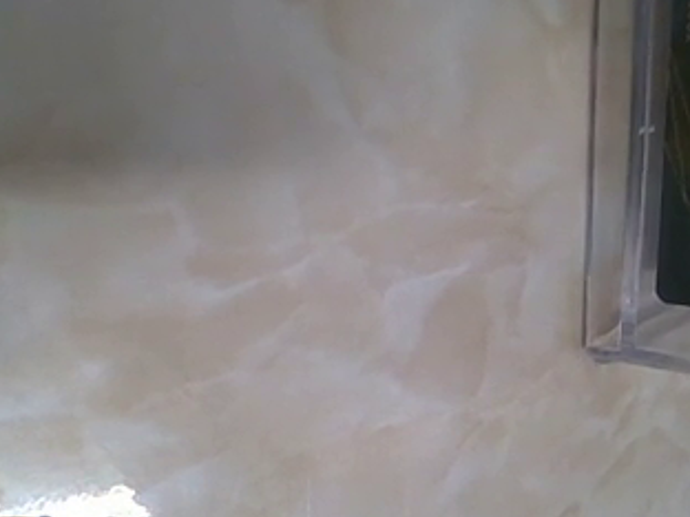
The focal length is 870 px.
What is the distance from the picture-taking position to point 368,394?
15.9 cm

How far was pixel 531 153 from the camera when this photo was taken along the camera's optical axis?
17.2 centimetres

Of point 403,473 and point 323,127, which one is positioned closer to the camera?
point 323,127

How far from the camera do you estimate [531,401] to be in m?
0.190

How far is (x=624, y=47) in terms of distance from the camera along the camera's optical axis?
183mm

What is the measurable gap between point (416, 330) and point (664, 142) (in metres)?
0.074

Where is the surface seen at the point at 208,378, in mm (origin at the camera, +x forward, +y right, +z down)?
(136, -21, 19)

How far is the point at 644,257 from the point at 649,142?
0.027 meters

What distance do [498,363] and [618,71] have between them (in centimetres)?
6.5

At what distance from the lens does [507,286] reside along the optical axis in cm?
17.6

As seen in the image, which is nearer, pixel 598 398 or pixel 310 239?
pixel 310 239

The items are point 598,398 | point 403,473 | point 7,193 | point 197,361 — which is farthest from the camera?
point 598,398

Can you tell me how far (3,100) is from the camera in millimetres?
107

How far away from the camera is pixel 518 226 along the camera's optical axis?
174 mm

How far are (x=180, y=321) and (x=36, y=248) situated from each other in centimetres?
2.6

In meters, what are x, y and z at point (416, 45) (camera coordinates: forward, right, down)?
(0.147, 0.012, -0.036)

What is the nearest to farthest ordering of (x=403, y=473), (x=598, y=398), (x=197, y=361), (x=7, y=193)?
(x=7, y=193) < (x=197, y=361) < (x=403, y=473) < (x=598, y=398)

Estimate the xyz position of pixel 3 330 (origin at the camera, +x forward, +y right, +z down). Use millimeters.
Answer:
(113, -45, 10)

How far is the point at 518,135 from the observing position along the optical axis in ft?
0.552

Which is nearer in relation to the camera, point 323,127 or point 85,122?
point 85,122

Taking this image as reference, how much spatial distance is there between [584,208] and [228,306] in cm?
8.7

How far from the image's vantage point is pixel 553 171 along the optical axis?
177mm

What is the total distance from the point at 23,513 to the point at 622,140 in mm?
140
